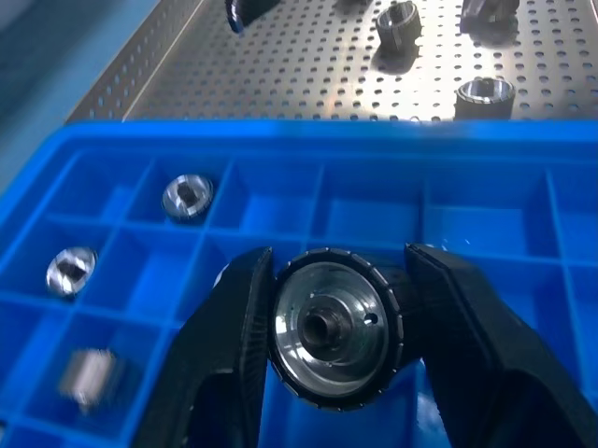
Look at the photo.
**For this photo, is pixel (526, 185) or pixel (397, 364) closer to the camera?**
Pixel (397, 364) is in front.

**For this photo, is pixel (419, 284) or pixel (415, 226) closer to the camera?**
Pixel (419, 284), it seems.

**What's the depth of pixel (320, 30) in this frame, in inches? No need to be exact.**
I'd estimate 14 inches.

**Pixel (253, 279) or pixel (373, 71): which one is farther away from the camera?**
That would be pixel (373, 71).

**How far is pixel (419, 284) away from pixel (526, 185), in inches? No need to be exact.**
About 5 inches apart.

